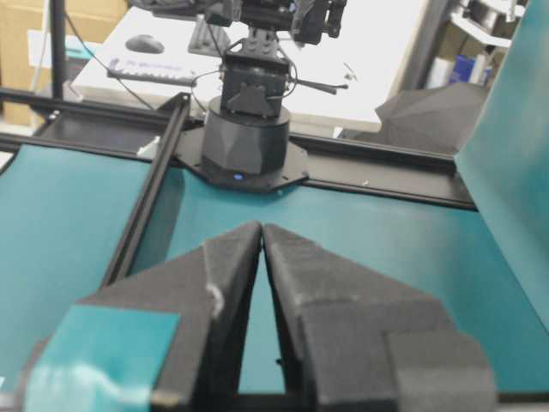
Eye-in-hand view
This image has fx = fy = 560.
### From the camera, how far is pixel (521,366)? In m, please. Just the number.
0.586

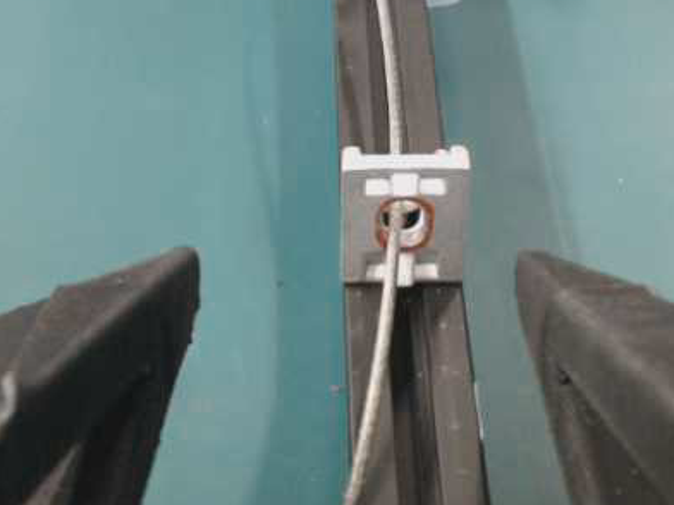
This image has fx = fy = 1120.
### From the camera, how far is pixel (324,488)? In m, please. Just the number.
0.202

